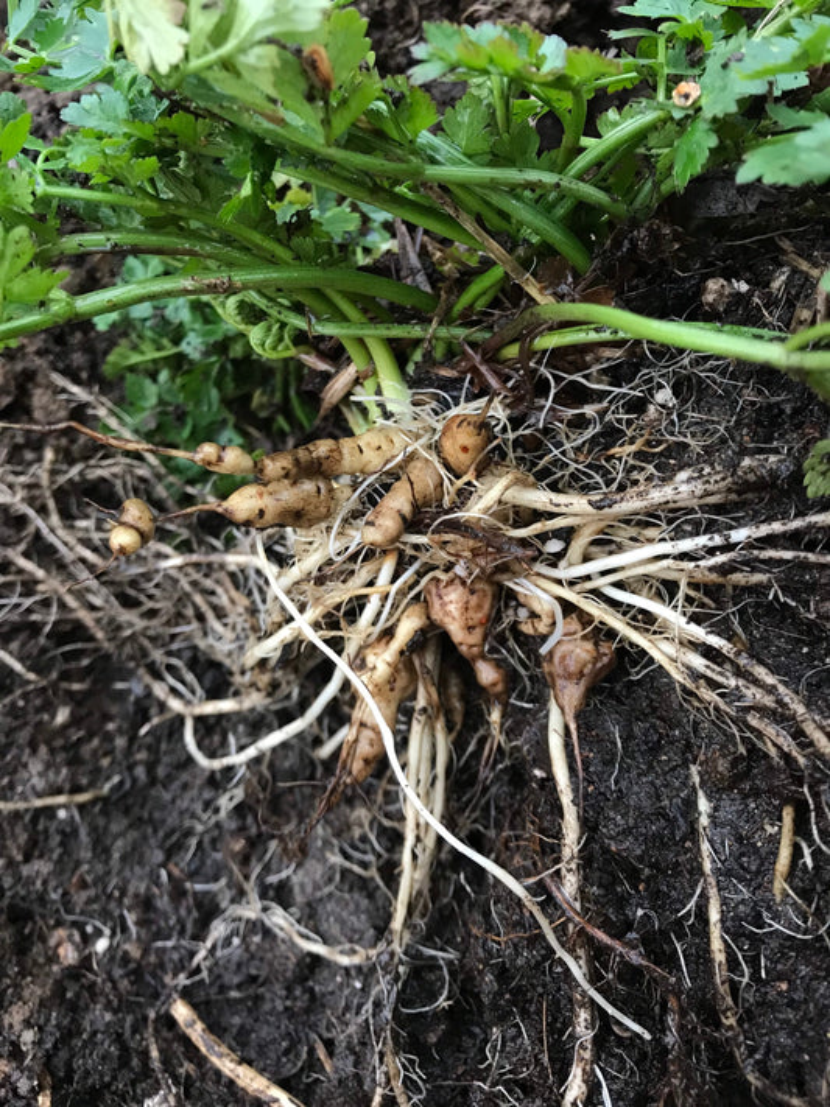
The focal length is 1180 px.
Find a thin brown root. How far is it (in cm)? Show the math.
Location: (784, 852)
Endpoints: (777, 902), (791, 804)
Apparent span = √((791 - 777)² + (902 - 804)²) = 99 px
Real span ≈ 2.0 cm
Distance = focal length · real span / apparent span = 1180 · 2.0 / 99 = 23.8 cm
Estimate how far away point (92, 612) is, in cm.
30.9
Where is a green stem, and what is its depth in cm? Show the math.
Location: (172, 212)
Endpoints: (41, 184), (293, 256)
Apparent span = √((293 - 41)² + (256 - 184)²) = 262 px
Real span ≈ 5.2 cm
Distance = focal length · real span / apparent span = 1180 · 5.2 / 262 = 23.4 cm
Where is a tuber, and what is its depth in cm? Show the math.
Location: (335, 455)
Endpoints: (257, 470), (410, 441)
Apparent span = √((410 - 257)² + (470 - 441)²) = 156 px
Real span ≈ 3.4 cm
Distance = focal length · real span / apparent span = 1180 · 3.4 / 156 = 25.7 cm
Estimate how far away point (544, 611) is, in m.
0.26
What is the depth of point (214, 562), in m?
0.30
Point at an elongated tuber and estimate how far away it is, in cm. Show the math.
Location: (274, 503)
Endpoints: (167, 516), (337, 499)
Apparent span = √((337 - 167)² + (516 - 499)²) = 171 px
Real span ≈ 3.7 cm
Distance = focal length · real span / apparent span = 1180 · 3.7 / 171 = 25.5 cm
